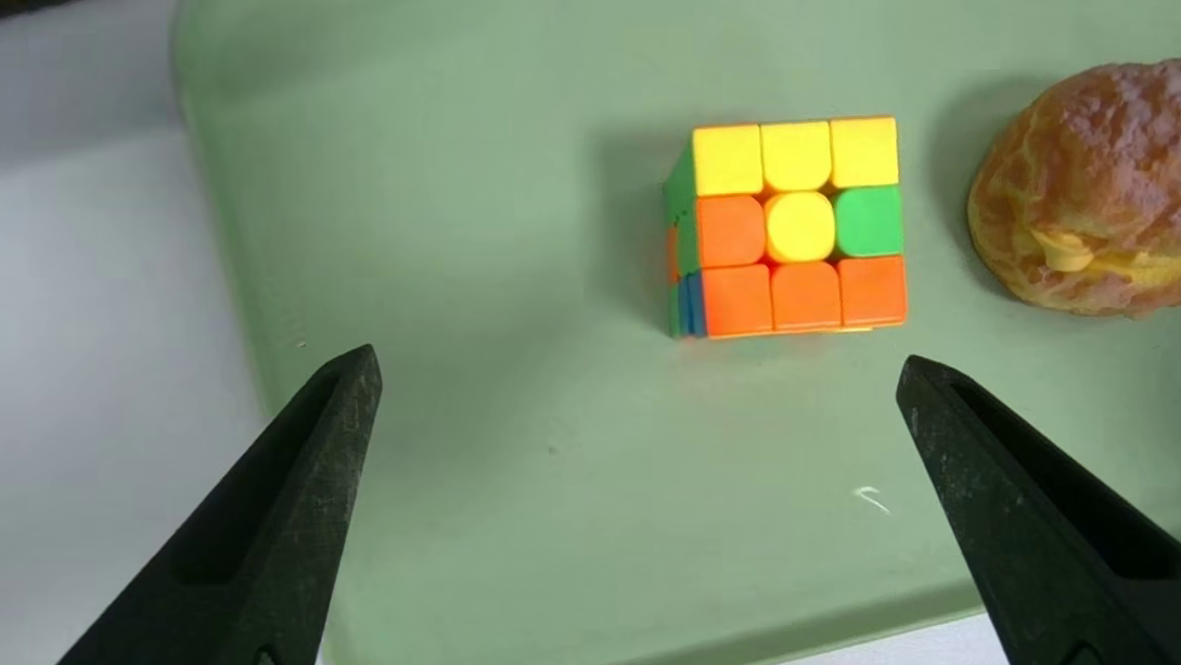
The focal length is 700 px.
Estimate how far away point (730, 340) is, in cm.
24.3
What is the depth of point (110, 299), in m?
0.24
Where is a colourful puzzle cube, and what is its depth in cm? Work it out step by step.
Position in the image: (783, 188)
Endpoints: (778, 124), (789, 332)
Size in the image = √((789 − 778)² + (332 − 124)²) = 208 px
Actual size ≈ 5.5 cm
Distance = focal length × actual size / size in the image = 700 × 5.5 / 208 = 18.5 cm
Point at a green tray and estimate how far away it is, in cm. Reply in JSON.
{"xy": [624, 540], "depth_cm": 24.5}
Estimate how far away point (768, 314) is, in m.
0.19
